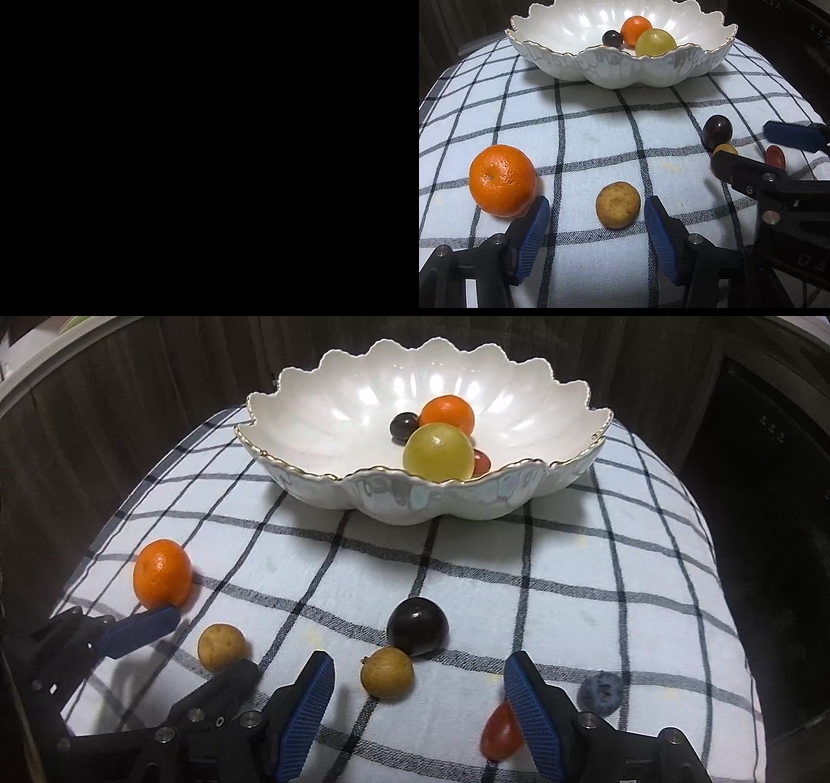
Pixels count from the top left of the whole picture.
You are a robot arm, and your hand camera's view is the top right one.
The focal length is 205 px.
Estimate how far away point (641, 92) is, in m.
0.20
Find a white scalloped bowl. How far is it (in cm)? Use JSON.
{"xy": [621, 68], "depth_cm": 13.9}
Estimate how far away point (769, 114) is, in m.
0.16
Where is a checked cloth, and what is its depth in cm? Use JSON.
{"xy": [586, 134], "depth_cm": 16.5}
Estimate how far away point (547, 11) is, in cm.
26.1
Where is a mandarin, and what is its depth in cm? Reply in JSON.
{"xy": [501, 181], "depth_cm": 10.6}
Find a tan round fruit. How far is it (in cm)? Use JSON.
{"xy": [618, 204], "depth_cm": 10.6}
